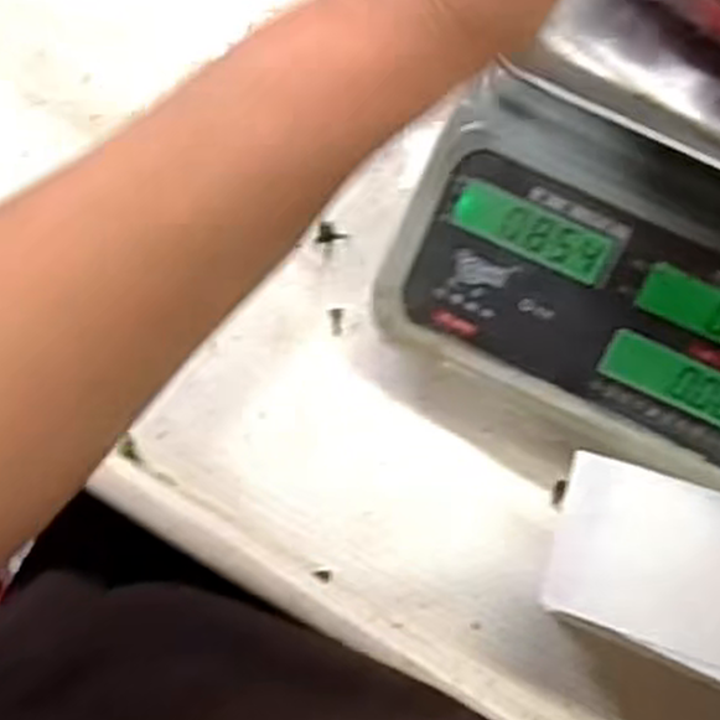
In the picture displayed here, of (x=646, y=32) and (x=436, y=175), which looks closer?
(x=646, y=32)

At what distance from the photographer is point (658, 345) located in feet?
1.345

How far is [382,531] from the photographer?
0.457 metres

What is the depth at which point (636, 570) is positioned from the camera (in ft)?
1.322

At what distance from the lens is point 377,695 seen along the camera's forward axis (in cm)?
39.6

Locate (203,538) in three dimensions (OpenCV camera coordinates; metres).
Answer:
(-0.066, 0.075, 0.431)

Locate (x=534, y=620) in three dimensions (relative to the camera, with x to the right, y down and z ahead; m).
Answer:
(0.079, 0.116, 0.448)

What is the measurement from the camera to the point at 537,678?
0.443 m

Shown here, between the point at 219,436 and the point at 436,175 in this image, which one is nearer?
the point at 436,175

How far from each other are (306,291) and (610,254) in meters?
0.148

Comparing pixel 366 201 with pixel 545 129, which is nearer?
pixel 545 129

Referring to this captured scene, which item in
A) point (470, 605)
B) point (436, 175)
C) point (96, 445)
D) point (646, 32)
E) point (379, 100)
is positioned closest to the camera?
point (379, 100)

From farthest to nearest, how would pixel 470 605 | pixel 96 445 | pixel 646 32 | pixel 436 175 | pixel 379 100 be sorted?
pixel 470 605 > pixel 436 175 > pixel 646 32 > pixel 96 445 > pixel 379 100

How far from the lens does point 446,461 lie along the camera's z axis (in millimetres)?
460

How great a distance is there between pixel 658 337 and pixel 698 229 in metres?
0.049

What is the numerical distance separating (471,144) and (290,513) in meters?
0.183

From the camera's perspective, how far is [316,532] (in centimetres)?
45.3

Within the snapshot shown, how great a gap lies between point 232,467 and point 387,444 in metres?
0.071

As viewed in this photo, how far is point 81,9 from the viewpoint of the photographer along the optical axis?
497 mm

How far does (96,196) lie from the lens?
0.246 m

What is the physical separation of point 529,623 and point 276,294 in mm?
190

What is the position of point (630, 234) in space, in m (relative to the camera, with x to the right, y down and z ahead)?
(0.111, -0.051, 0.395)

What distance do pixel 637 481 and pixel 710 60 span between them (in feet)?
0.558
